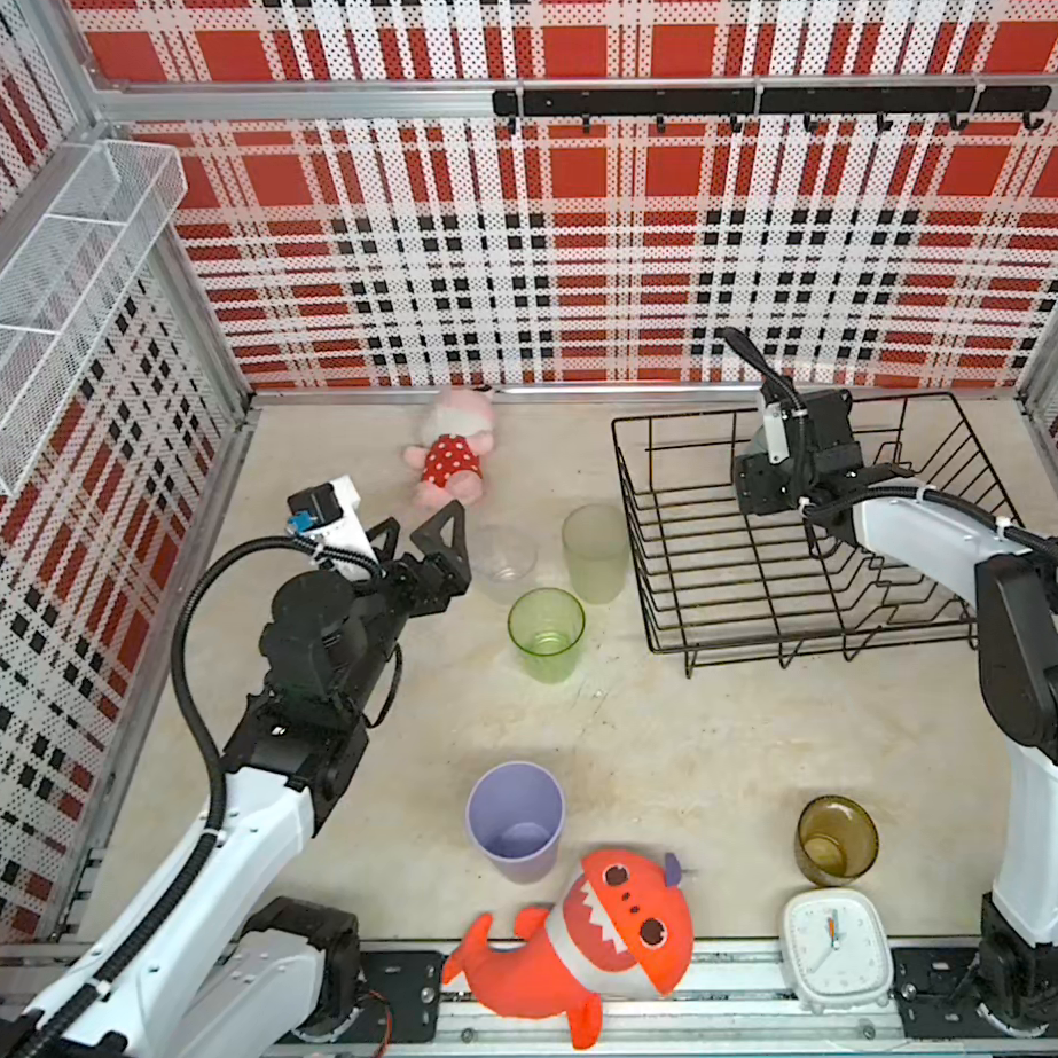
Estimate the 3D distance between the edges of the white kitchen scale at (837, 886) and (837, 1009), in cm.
9.6
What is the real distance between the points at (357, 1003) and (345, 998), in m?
0.065
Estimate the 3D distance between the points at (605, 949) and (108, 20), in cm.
101.5
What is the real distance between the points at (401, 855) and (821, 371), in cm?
87.4
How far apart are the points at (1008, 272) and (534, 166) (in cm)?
64.6
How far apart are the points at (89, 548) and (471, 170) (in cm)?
61.3
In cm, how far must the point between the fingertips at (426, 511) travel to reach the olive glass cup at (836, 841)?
51.8
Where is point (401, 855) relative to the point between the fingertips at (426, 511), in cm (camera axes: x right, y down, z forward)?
-3.5, 34.3, 4.9
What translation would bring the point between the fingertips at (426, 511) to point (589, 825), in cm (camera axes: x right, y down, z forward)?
15.1, 32.2, 6.8
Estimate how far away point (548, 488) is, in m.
1.130
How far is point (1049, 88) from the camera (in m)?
0.894
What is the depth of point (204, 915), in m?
0.475
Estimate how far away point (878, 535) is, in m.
0.713
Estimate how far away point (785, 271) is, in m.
1.150
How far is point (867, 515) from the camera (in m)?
0.718
